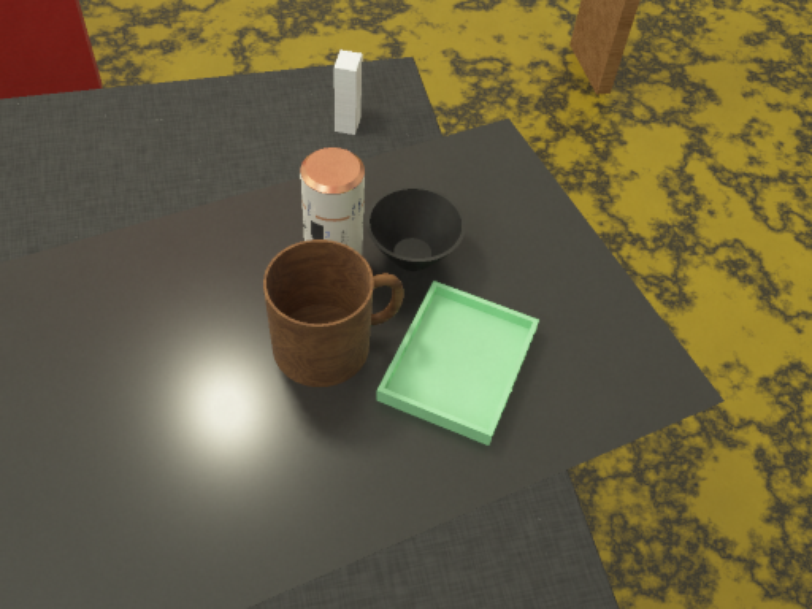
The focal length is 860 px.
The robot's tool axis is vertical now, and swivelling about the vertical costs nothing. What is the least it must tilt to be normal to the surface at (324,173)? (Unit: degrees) 0
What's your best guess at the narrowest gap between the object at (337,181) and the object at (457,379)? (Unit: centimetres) 6.9
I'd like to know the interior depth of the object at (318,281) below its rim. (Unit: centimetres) 8.8
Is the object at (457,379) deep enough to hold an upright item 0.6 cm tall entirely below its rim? yep
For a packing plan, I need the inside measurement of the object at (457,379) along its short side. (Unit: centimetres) 9.4
